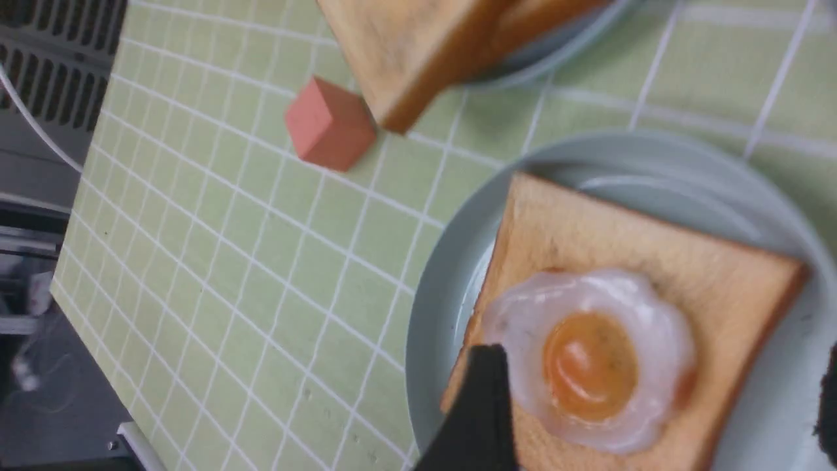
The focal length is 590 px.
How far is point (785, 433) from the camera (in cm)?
20.4
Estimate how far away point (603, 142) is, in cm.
24.0
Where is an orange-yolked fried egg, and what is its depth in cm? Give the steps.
Location: (594, 339)
Edge pixels: (524, 283), (664, 423)
Span in pixels = sqrt((664 - 524)**2 + (423 - 283)**2) = 198 px
Physical span ~ 7.5 cm
Distance = focal length * physical span / span in pixels = 590 * 7.5 / 198 = 22.3 cm
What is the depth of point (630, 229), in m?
0.225
